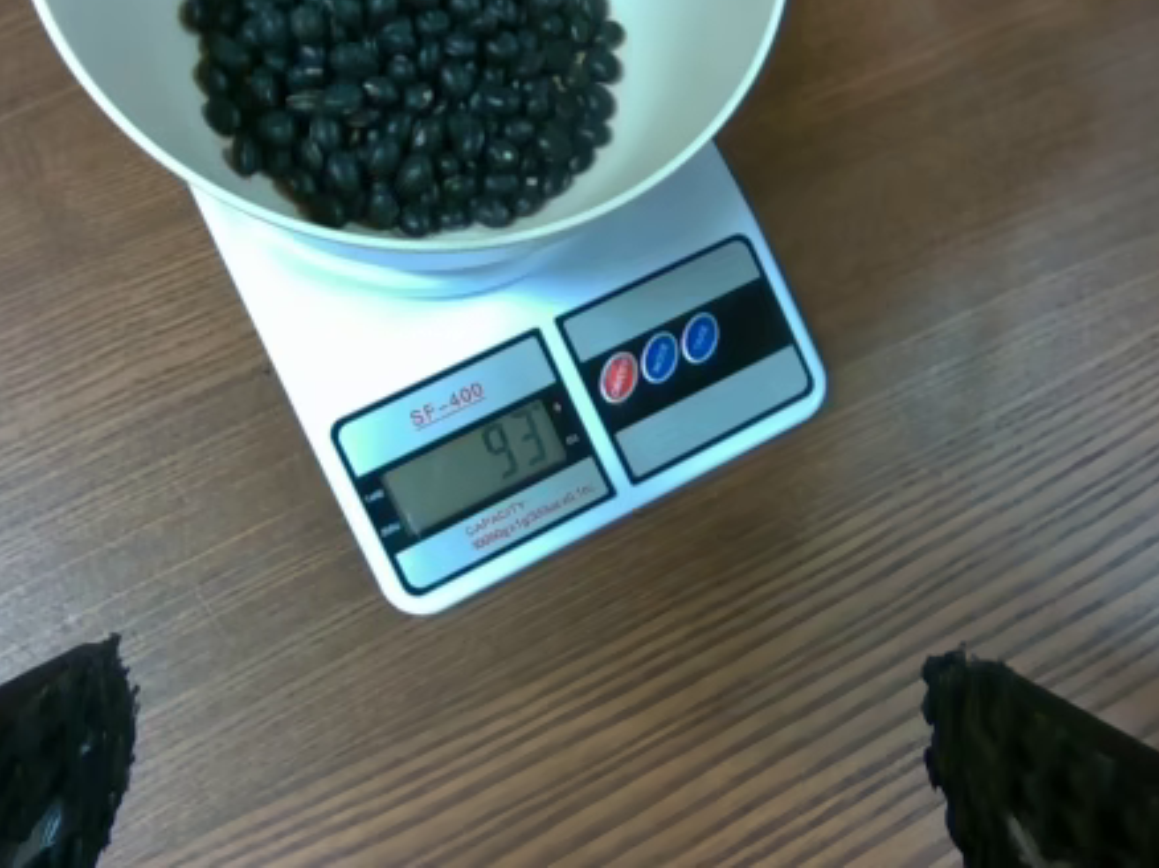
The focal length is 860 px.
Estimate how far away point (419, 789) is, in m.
0.257
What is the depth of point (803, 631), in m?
0.280
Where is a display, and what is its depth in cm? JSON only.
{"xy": [509, 448], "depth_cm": 25.6}
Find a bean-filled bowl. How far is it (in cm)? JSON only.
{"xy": [422, 83], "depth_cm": 23.5}
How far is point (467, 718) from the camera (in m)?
0.262
